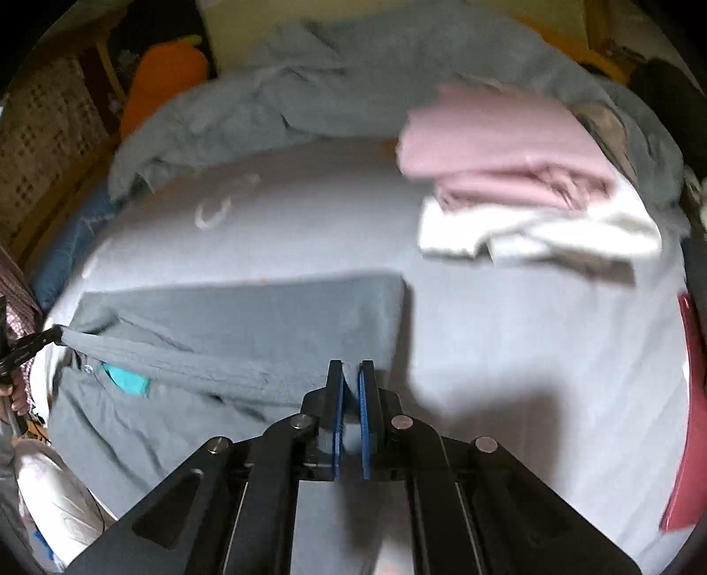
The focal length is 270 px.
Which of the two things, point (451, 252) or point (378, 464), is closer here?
point (378, 464)

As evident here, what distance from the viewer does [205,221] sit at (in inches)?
14.30

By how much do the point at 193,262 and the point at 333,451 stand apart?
0.321 metres

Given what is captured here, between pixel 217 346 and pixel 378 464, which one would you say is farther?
pixel 217 346

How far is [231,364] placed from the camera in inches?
7.64

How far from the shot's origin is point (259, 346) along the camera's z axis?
0.663 feet

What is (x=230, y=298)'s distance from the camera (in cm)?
23.8

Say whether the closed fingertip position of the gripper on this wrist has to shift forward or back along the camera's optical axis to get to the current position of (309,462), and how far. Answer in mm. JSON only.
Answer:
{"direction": "back", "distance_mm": 62}

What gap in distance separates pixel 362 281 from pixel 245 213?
22.5 cm

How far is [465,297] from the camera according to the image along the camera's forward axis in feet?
0.635

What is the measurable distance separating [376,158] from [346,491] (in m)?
0.385

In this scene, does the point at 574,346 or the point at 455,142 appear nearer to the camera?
the point at 574,346

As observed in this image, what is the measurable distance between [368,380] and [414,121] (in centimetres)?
22.7

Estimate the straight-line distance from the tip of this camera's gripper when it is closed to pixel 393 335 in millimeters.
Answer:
60

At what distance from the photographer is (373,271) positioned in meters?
0.229

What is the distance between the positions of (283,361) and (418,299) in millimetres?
111

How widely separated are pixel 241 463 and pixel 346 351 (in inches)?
4.86

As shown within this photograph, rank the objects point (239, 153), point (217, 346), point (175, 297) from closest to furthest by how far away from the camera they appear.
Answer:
point (217, 346)
point (175, 297)
point (239, 153)

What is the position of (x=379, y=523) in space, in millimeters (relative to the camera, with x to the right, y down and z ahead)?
(15, 128, 115)

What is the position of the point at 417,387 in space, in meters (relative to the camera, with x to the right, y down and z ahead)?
(0.041, 0.056, 0.164)

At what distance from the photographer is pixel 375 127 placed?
14.72 inches

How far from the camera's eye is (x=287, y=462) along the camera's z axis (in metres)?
0.061

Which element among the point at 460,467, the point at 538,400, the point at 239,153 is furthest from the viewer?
the point at 239,153

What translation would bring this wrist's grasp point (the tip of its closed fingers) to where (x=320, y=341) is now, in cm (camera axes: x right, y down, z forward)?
(-2.5, -0.5, 6.6)

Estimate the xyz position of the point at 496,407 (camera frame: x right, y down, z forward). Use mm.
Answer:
(89, 68, 143)

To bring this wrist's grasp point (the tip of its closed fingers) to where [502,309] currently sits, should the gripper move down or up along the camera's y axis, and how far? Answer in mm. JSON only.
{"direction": "up", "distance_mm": 28}

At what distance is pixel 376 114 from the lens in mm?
361
